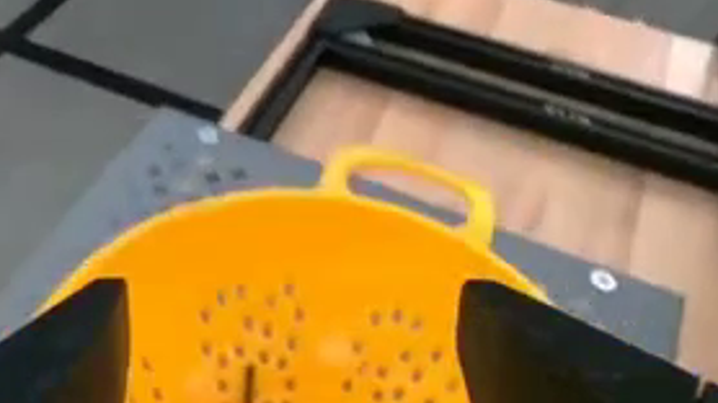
How far from the camera would you say point (543, 63) is in centimeters? -> 66.7 cm
From the camera, how far is point (422, 63) in centimeters? -> 65.4 cm
What's the depth of point (269, 3) in this frame in centimeters? -> 216.5 cm
How far is point (378, 316) from where the picture was taken in centimeters? -> 26.8 cm
Pick the farther one: point (574, 280) or point (592, 60). -> point (592, 60)
If I'm looking through this camera, how far away is point (145, 213) in centimeters? -> 32.3 cm
